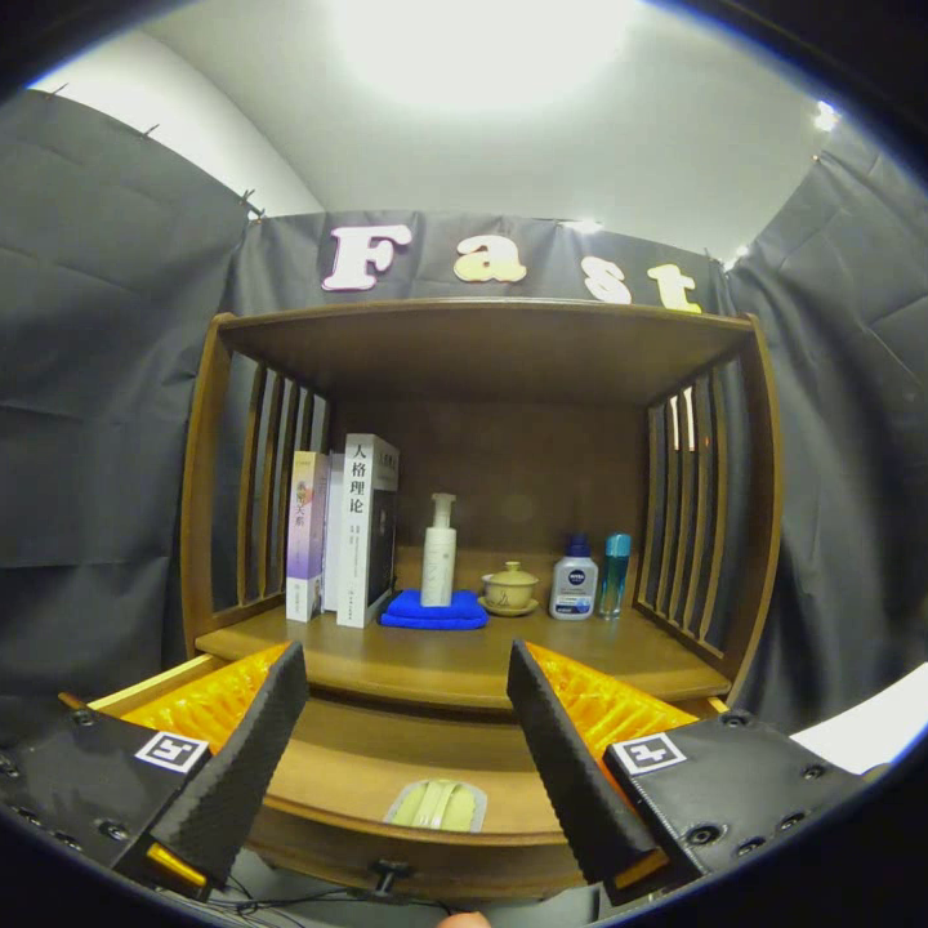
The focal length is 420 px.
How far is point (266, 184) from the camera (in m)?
1.728
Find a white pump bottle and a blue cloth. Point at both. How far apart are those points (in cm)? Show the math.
White pump bottle: pixel (440, 536), depth ≈ 56.2 cm
Blue cloth: pixel (451, 616), depth ≈ 49.7 cm
Gap across the image ≈ 10.7 cm
Depth gap = 56.2 - 49.7 = 6.5 cm
Straight-line distance = √(gap across the image² + depth gap²) = √(10.7² + 6.5²) = 12.5 cm
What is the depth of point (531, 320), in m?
0.361
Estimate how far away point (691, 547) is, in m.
0.436
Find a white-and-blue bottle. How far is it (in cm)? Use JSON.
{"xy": [578, 569], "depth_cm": 53.1}
